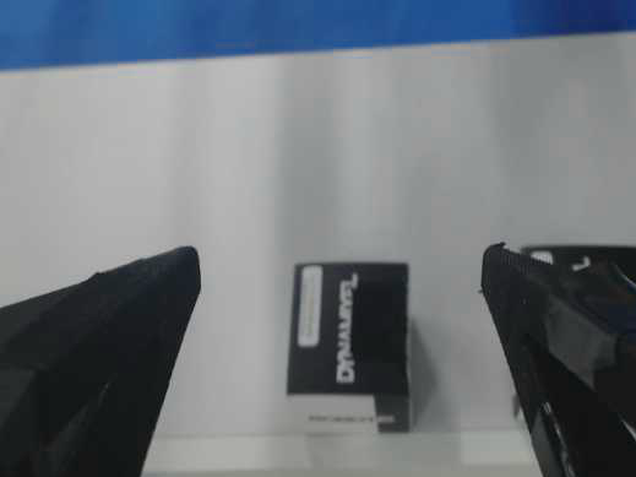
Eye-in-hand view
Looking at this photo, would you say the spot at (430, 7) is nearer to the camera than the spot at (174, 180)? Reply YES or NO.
NO

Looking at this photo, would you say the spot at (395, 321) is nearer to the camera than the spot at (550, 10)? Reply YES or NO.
YES

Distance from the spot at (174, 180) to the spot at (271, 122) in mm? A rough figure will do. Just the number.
62

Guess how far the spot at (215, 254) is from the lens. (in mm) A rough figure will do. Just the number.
403

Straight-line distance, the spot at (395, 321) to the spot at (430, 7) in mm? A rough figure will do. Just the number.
322

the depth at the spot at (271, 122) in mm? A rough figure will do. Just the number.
439

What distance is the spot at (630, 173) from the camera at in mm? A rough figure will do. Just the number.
400

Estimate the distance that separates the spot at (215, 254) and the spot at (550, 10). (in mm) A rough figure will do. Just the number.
310

